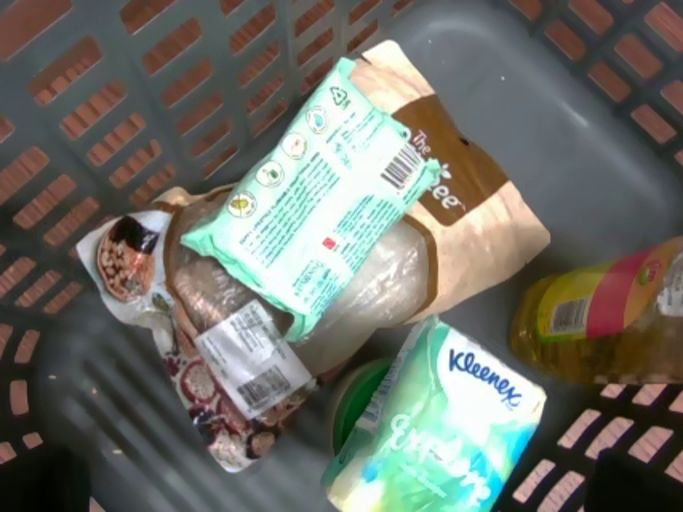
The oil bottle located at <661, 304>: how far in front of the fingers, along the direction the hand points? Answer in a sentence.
Ignoring sideways offset, the oil bottle located at <661, 304> is ahead of the fingertips along the gripper's axis by 9.2 centimeters.

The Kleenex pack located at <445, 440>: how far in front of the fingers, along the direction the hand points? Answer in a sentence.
Ignoring sideways offset, the Kleenex pack located at <445, 440> is ahead of the fingertips along the gripper's axis by 6.5 centimeters.

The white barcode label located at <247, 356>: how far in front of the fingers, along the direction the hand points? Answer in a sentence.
Ignoring sideways offset, the white barcode label located at <247, 356> is ahead of the fingertips along the gripper's axis by 14.2 centimeters.

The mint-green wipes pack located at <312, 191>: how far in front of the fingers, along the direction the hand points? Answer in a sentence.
Ignoring sideways offset, the mint-green wipes pack located at <312, 191> is ahead of the fingertips along the gripper's axis by 17.0 centimeters.

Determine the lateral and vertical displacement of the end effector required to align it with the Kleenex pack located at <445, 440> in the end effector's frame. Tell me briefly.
It's 4.1 centimeters right and 5.1 centimeters down.

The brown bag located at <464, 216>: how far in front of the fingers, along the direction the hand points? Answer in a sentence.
Ignoring sideways offset, the brown bag located at <464, 216> is ahead of the fingertips along the gripper's axis by 20.3 centimeters.

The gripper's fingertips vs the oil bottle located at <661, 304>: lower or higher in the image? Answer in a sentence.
In the image, the gripper's fingertips appear lower than the oil bottle located at <661, 304>.

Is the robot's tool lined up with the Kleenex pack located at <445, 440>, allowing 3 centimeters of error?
no

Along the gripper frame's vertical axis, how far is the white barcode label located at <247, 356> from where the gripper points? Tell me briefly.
You'd move 6.8 centimeters down.

